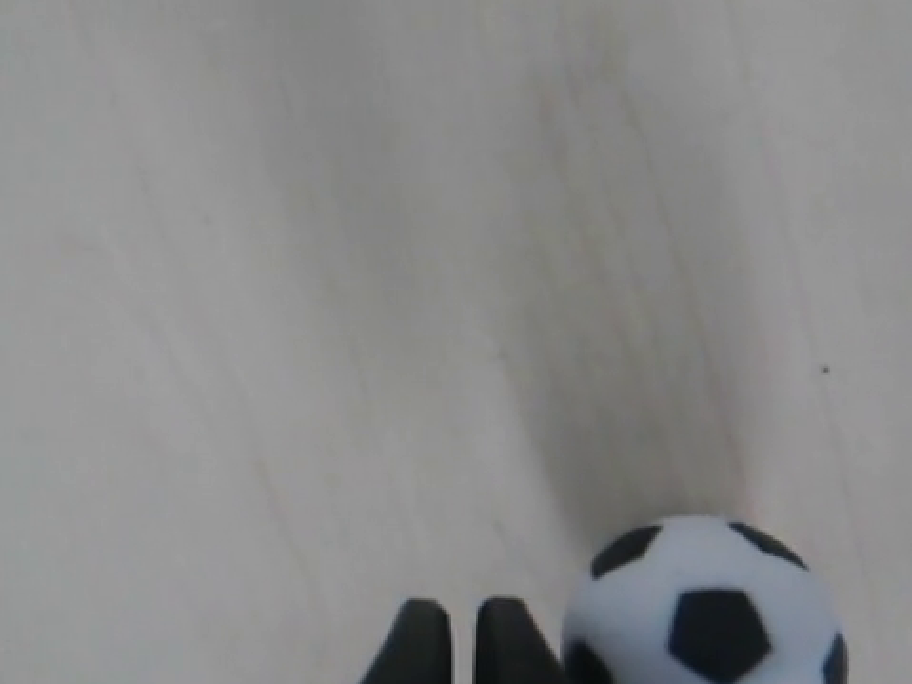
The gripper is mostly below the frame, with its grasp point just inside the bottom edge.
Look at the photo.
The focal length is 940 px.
If the gripper were to line up with the soccer ball, would it shift left or right? Return JSON.
Answer:
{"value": "right"}
Compute the up-down displacement of the soccer ball from the gripper's pointing axis in the gripper frame. (Unit: cm) Return JSON. Use signs: + is down.
Answer:
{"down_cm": -1.2}
